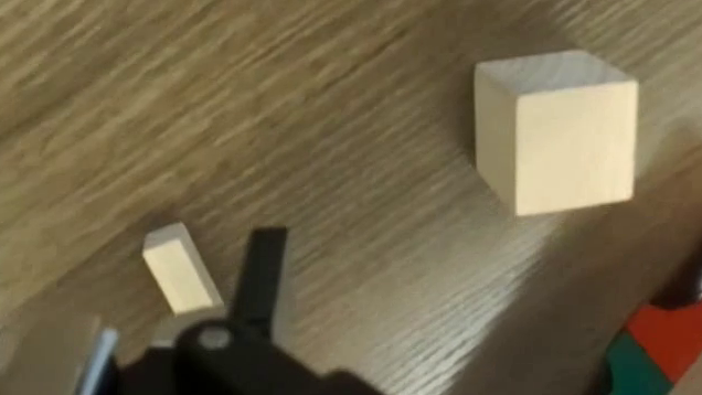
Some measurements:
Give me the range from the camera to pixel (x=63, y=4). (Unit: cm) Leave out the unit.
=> 18
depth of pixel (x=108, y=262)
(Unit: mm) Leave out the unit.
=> 211
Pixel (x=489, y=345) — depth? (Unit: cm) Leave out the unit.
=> 24
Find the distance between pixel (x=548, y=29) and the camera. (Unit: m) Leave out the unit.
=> 0.20
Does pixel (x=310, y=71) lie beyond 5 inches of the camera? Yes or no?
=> yes
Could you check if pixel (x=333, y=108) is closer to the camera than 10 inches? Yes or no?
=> yes
